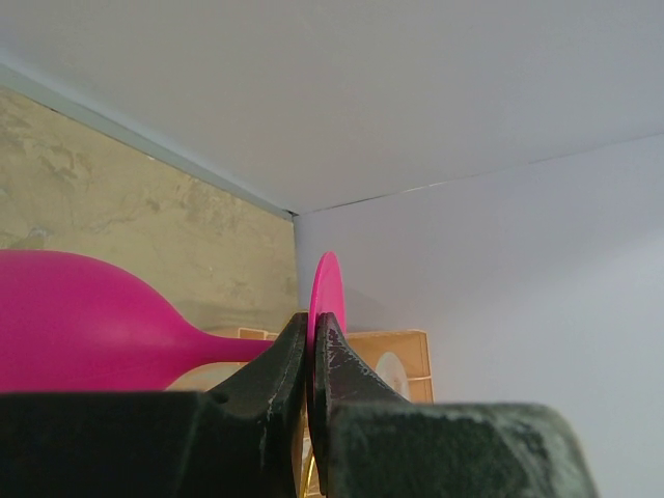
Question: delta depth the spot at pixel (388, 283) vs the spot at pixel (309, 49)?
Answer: That's about 43.4 cm.

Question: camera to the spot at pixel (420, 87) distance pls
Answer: It's roughly 52.2 cm from the lens.

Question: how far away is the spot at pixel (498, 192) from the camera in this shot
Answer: I'd say 81.1 cm.

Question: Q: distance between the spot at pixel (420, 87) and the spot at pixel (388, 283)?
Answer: About 45.0 cm.

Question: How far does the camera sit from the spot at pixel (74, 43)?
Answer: 40.0 cm, roughly.

